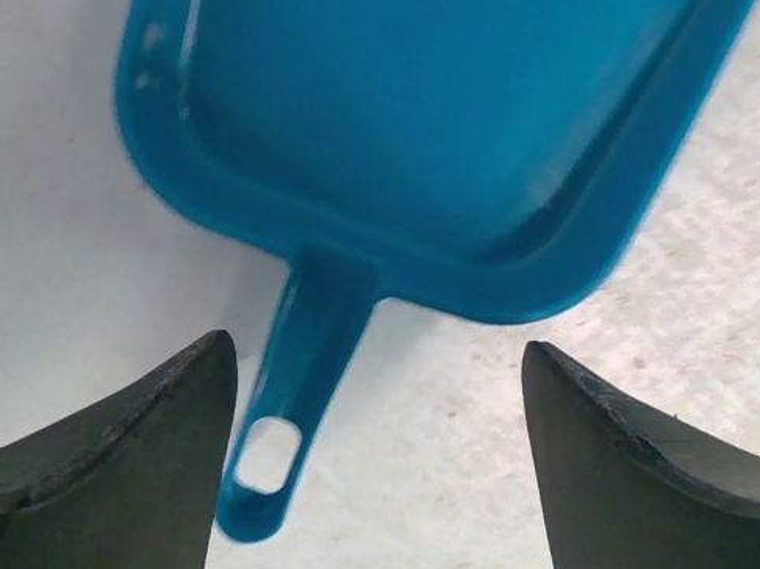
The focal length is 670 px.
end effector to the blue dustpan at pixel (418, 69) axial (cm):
5.6
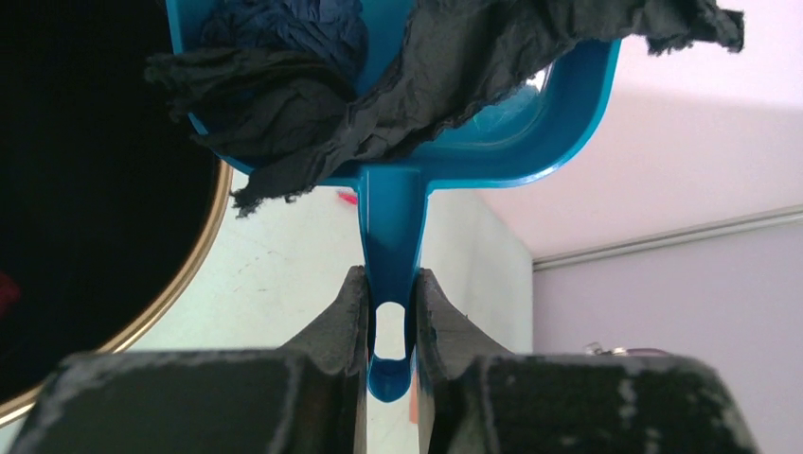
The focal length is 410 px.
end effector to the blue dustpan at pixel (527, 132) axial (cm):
2.2
